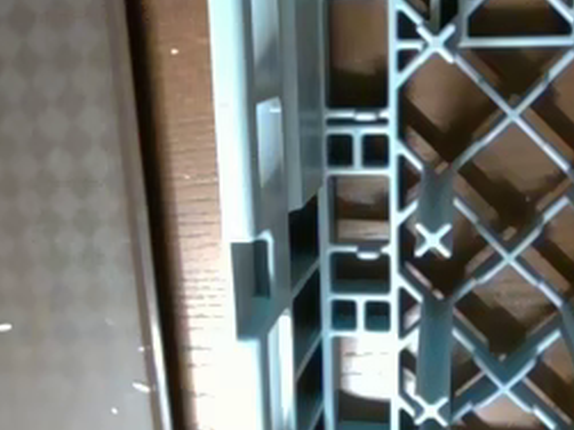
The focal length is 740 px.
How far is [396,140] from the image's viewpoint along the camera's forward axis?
0.909 ft

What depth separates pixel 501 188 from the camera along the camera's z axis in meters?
0.288

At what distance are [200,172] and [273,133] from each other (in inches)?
3.62

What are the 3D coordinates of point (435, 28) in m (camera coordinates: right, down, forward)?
(0.054, -0.068, 0.267)

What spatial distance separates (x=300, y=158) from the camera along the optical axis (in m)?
0.255

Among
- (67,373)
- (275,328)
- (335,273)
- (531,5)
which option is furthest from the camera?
(67,373)

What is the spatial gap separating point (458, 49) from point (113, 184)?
15.5 centimetres

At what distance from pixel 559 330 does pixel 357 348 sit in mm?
83

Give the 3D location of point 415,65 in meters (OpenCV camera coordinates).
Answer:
(0.047, -0.055, 0.270)

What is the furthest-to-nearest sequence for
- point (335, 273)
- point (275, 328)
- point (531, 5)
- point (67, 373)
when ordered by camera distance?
point (67, 373) → point (335, 273) → point (531, 5) → point (275, 328)

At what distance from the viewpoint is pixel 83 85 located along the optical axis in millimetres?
314

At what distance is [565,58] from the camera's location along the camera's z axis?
0.257 m

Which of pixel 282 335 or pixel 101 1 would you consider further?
pixel 101 1

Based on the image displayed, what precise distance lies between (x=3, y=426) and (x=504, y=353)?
241 millimetres

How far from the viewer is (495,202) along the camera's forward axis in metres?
0.290

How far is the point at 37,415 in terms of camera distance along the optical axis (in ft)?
1.184

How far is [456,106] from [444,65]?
0.016m

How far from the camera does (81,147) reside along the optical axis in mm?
321

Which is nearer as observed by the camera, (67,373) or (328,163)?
(328,163)

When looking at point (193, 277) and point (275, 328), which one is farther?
point (193, 277)

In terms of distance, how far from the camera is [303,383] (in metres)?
0.299

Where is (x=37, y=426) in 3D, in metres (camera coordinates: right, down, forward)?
(-0.120, 0.102, 0.363)

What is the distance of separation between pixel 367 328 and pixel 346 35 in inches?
4.57
